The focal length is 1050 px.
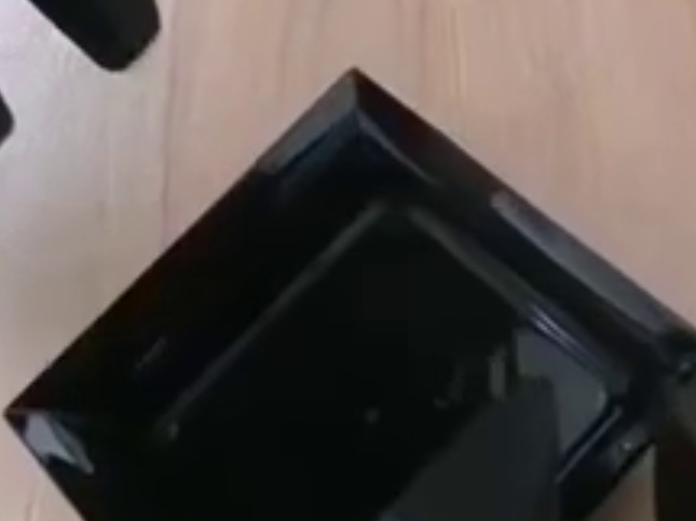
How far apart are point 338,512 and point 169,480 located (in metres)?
0.023

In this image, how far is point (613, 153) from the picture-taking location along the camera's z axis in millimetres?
148

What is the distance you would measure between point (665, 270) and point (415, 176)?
0.117 ft

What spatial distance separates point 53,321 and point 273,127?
4.5cm

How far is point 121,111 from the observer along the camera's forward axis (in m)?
0.182

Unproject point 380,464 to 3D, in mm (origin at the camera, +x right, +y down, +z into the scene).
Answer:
(4, 25, 128)

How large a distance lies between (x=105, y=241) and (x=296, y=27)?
0.152ft

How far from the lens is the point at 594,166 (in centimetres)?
14.8

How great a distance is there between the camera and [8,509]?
15.6 centimetres

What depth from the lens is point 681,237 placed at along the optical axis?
13.9 cm

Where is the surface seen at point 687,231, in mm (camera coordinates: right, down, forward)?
(46, -4, 139)

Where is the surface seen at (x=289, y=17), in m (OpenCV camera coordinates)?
(-0.009, -0.040, 0.179)

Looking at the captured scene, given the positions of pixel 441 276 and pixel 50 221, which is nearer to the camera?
pixel 441 276

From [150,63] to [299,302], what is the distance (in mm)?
66

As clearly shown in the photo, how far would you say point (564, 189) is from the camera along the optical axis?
0.485 feet

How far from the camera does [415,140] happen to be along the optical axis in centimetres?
13.6

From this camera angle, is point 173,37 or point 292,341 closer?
point 292,341

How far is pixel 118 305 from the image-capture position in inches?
5.33

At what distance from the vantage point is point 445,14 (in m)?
0.169

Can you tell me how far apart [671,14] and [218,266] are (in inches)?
3.04
